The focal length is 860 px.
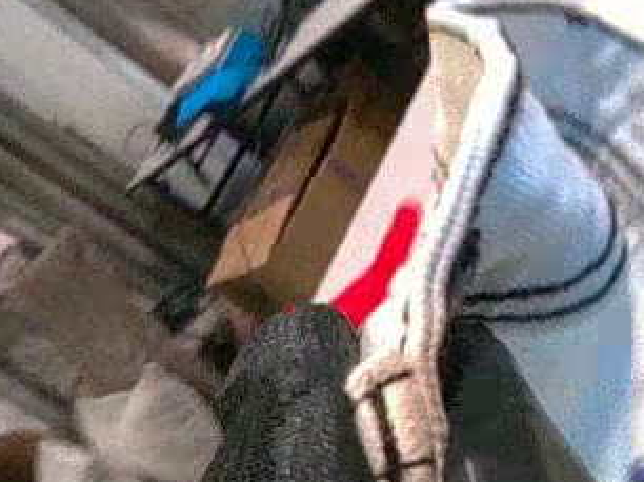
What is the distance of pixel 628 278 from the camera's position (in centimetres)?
11.6

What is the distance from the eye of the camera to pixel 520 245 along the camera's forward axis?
0.323ft

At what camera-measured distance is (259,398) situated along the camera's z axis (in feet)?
0.23

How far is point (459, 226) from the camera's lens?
0.08 meters

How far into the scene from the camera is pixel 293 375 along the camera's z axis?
0.239 ft

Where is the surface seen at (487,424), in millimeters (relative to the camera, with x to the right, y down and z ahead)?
(13, 14, 66)

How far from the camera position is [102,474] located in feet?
4.04

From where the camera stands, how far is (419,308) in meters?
0.08

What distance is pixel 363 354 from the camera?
0.07 meters

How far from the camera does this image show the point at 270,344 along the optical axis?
7.8 centimetres

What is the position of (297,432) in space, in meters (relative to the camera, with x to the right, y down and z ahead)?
(-0.002, 0.015, 0.066)
